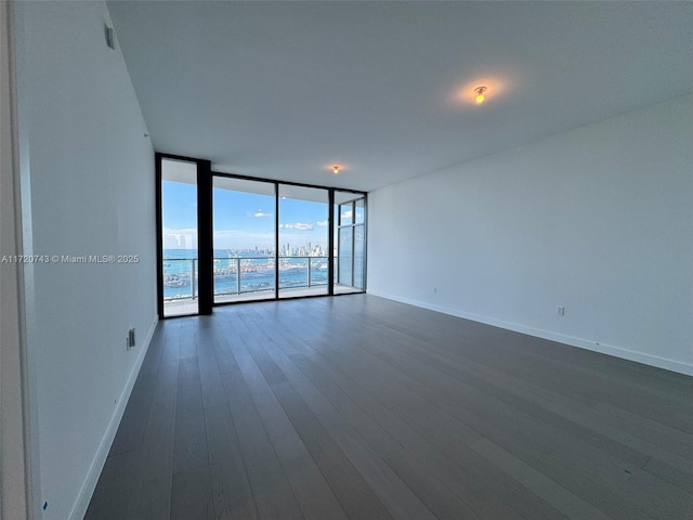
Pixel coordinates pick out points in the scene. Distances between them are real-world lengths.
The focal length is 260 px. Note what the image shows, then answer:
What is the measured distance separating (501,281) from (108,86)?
15.5ft

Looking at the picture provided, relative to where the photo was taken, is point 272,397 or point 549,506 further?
point 272,397

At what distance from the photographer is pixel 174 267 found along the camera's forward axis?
4520mm

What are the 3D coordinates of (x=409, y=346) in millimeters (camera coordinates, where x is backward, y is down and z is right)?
(-3123, 1022, 752)

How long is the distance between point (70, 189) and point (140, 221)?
187 centimetres

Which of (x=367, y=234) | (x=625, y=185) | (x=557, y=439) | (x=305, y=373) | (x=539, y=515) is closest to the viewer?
(x=539, y=515)

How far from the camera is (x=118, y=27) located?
1765mm

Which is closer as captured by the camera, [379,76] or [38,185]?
[38,185]

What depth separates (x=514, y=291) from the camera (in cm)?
382

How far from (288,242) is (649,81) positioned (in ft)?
18.4

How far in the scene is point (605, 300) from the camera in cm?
299

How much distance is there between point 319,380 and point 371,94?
264 cm

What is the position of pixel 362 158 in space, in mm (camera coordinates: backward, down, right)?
(-4297, -1653, 256)

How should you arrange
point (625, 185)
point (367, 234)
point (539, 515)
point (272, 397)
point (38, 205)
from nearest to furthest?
point (38, 205) < point (539, 515) < point (272, 397) < point (625, 185) < point (367, 234)

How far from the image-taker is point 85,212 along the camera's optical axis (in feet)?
4.17

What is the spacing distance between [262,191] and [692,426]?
6.55m

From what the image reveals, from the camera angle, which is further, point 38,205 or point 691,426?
point 691,426

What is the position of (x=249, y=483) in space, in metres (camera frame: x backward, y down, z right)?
(-1.27, 1.08, -0.47)

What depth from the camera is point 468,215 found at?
4.45 meters

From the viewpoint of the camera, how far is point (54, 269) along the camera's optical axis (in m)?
0.99

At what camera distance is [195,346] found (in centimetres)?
302

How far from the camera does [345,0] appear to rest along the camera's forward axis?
155 cm

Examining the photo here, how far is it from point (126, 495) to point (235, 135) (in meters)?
3.53
